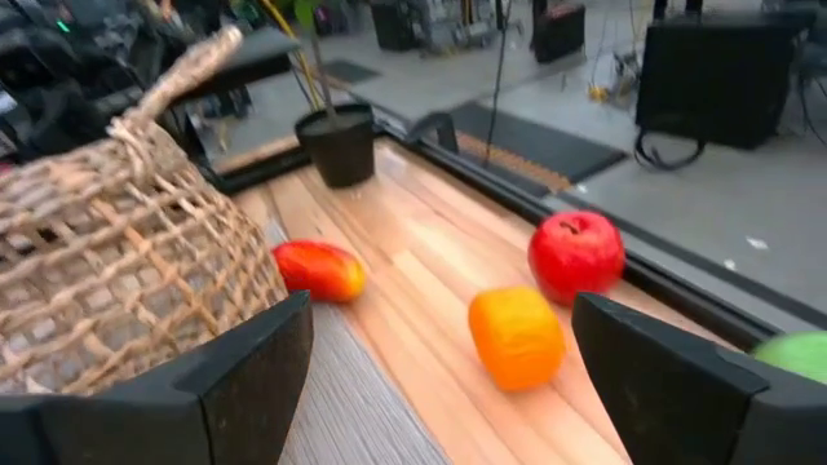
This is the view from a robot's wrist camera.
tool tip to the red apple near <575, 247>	10.3 inches
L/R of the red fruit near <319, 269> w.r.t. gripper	left
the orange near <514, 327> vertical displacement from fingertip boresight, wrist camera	4.1 inches down
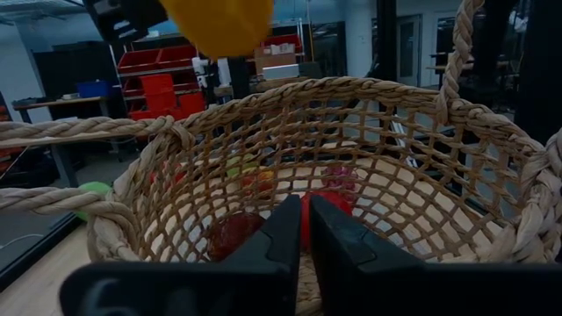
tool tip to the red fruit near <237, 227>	6.9 inches
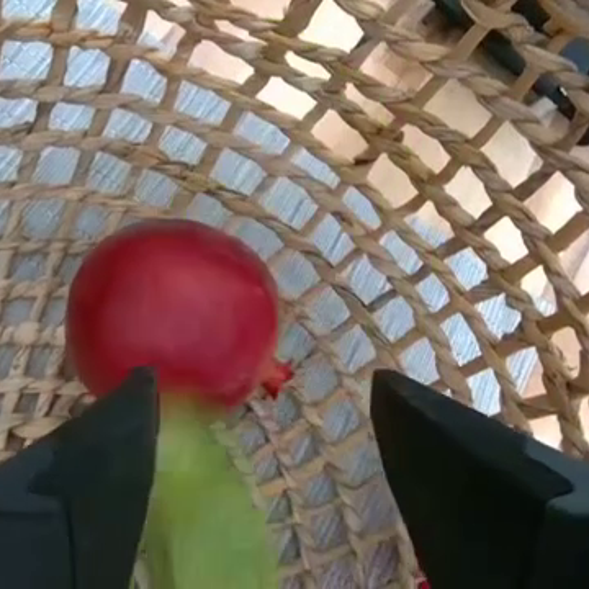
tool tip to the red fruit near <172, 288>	3.1 inches
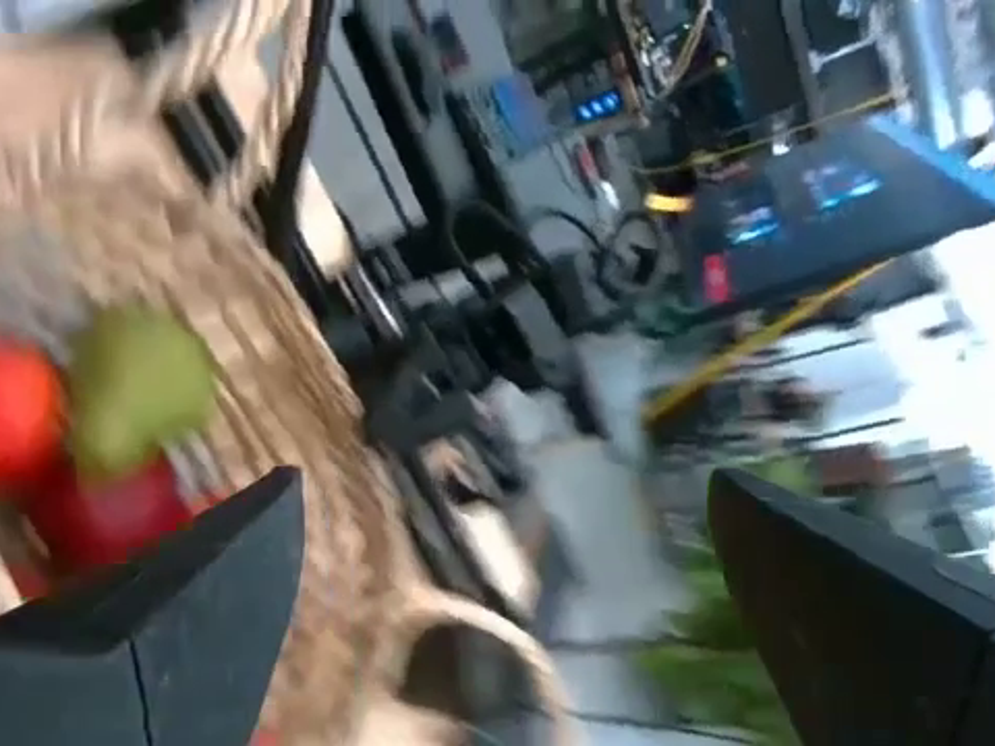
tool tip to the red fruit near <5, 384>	11.9 inches
